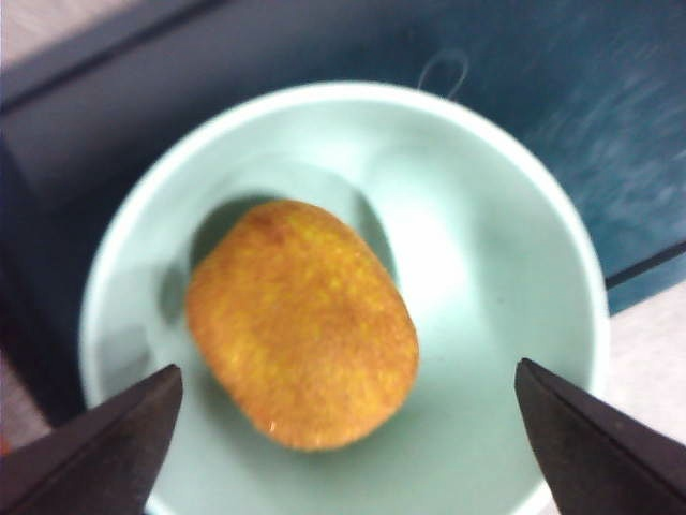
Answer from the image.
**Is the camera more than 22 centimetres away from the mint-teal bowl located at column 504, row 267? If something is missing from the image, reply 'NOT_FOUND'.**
no

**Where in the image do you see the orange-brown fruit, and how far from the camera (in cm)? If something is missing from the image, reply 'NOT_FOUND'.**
column 301, row 322, 12.6 centimetres

